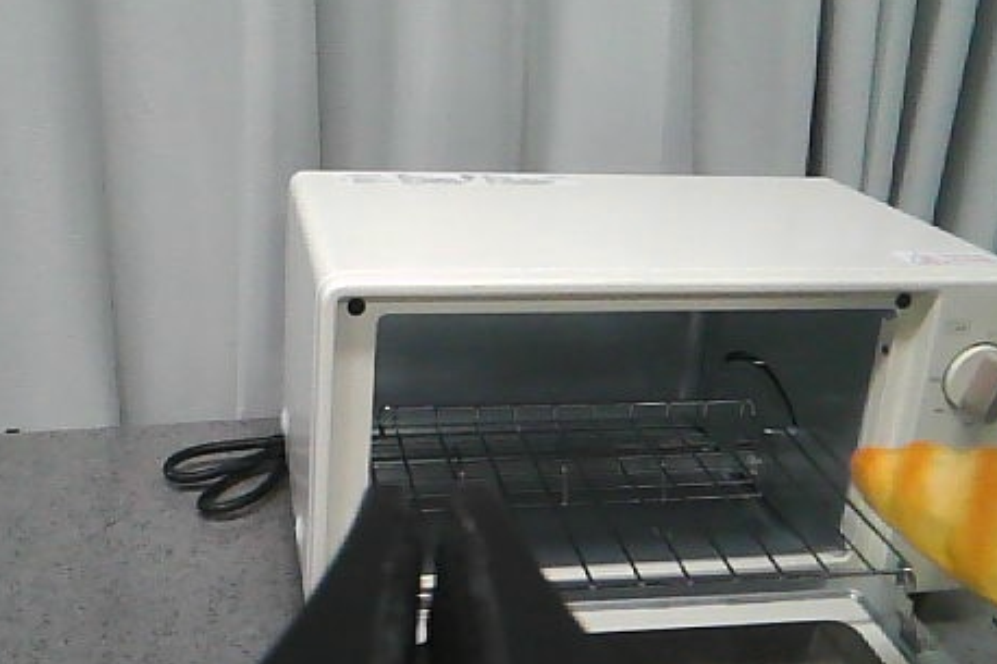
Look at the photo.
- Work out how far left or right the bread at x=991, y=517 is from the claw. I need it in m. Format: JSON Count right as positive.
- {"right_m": 0.194}
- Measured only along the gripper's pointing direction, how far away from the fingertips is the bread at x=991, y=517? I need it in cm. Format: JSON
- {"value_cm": 21.6}
